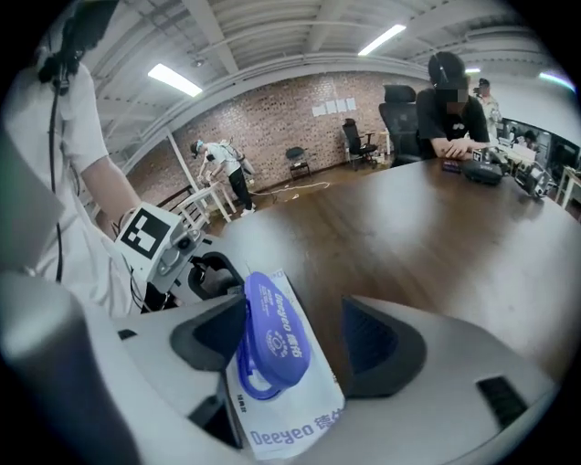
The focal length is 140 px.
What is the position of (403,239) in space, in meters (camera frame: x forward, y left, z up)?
(0.201, -0.197, -0.014)

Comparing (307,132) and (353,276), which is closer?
(353,276)

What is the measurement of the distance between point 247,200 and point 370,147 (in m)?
2.912

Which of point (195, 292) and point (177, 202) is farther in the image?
point (177, 202)

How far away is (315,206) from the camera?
0.379 metres

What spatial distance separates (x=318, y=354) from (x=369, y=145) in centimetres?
372.9

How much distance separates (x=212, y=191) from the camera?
210.6 cm

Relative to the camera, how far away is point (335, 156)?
130.67 inches

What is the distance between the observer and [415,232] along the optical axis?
0.660 ft

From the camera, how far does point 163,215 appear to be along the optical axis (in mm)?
149

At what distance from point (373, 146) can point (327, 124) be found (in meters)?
1.249

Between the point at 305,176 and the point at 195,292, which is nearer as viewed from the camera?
the point at 195,292

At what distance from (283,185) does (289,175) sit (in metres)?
0.334

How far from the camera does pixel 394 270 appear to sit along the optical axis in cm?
17.0

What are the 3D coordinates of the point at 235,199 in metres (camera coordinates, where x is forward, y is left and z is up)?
(3.391, 1.447, 0.858)

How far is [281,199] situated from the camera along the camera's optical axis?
274.9 cm

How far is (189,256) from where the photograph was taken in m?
0.167

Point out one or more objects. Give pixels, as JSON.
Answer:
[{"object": "blue oval plastic lid", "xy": [272, 337]}]
